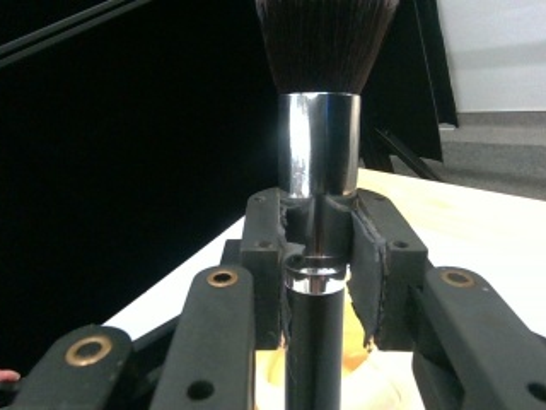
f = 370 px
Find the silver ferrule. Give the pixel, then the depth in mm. [316, 146], 92 millimeters
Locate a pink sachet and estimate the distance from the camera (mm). This photo doesn't show any pink sachet.
